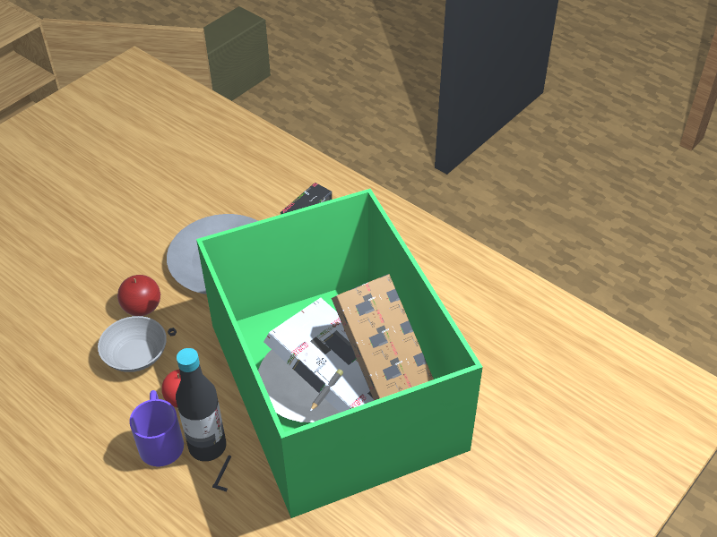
Q1. Give the depth of the mug seen at <156, 423> relative to the camera. I need it in m. Just the number.
A1. 1.54

Q2. How far should the jaws open to grab the bottle seen at <199, 409> (m)? Just the number.
A2. 0.06

Q3. From the camera, how far is the bowl seen at <132, 344> (m)? Just the number.
A3. 1.66

